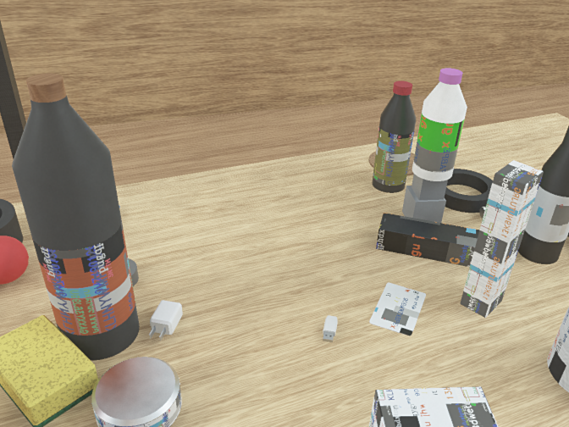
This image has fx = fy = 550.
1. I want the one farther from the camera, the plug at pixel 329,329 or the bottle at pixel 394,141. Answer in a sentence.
Of the plug at pixel 329,329 and the bottle at pixel 394,141, the one with the larger depth is the bottle.
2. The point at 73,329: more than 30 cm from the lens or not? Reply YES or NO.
YES
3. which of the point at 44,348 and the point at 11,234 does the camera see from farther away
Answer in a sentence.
Ranking the point at 44,348 and the point at 11,234 by depth, the farther comes out as the point at 11,234.
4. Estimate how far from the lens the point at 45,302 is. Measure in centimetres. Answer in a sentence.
The distance from the camera to the point at 45,302 is 69.8 cm.
